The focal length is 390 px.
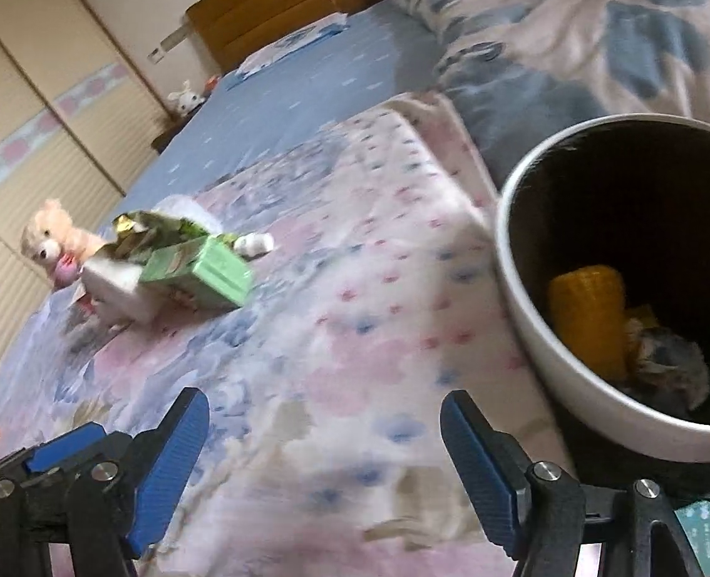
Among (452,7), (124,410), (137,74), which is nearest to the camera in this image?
(124,410)

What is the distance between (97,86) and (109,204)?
2.703ft

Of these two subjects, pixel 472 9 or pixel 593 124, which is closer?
pixel 593 124

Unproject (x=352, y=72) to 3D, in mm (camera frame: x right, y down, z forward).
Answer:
(4, -548, 873)

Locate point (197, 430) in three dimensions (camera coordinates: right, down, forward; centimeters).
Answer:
(-4.5, 4.1, 10.0)

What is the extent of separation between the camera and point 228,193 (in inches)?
17.02

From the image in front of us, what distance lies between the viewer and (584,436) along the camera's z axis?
0.12 meters

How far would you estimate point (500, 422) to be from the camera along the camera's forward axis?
13.4cm

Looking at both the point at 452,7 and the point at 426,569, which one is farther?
the point at 452,7

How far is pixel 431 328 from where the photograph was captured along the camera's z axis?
17.8 centimetres

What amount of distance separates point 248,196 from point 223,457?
0.29 meters

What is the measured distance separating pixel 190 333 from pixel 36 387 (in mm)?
336

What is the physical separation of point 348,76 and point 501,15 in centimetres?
56.6

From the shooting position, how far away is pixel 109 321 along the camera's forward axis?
30.8 cm

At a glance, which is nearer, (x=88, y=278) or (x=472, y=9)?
(x=88, y=278)

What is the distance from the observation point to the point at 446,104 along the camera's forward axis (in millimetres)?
318

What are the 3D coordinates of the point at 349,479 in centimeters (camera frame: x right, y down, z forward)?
(-0.1, 7.8, 14.4)

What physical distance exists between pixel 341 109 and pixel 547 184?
23.76 inches

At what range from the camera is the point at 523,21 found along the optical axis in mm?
324

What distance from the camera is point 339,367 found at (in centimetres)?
18.9

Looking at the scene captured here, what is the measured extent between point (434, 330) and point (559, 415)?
0.07 m

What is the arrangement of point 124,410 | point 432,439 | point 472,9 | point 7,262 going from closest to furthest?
point 432,439 < point 124,410 < point 472,9 < point 7,262

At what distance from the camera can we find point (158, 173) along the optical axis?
1124 millimetres
